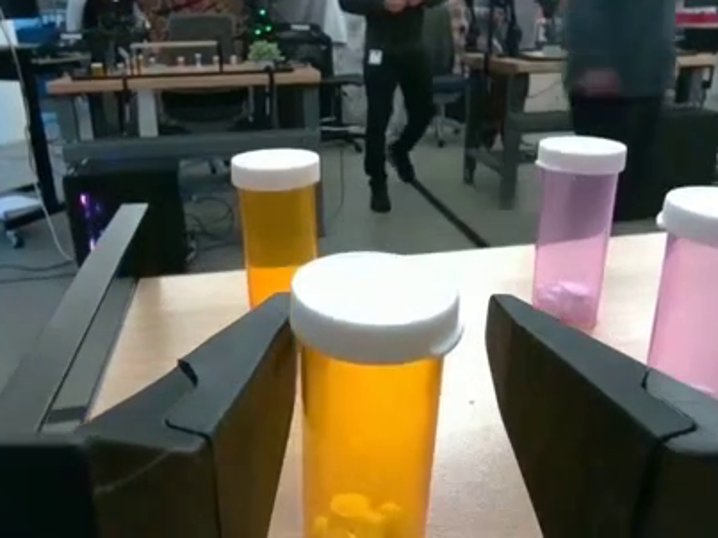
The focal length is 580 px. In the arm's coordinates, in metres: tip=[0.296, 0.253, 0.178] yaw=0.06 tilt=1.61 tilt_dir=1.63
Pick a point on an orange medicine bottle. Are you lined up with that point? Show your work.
Orange medicine bottle: at (376, 330)
Going straight down, the gripper lands at: (400, 506)
Error right in the picture ≈ -0.007 m
Error up in the picture ≈ -0.026 m (measured parallel to the ground, though from here the point appears above the landing spot)
Picture right, in the arm's axes = (cos(yaw), sin(yaw)) = (cos(0.06), sin(0.06)) = (0.998, 0.060)
Picture up, in the arm's axes = (-sin(yaw), cos(yaw)) = (-0.060, 0.998)
Move = error right × picture right + error up × picture up = -0.007 × (0.998, 0.060) + (-0.026) × (-0.060, 0.998) = (-0.005, -0.026) m
New position = tip + move = (0.296, 0.253) + (-0.005, -0.026) = (0.291, 0.227) m
Distance to move = √((-0.005)² + (-0.026)²) = 0.026 m
Lined up (within 0.02 m)? 0.026 ≥ 0.02, so no
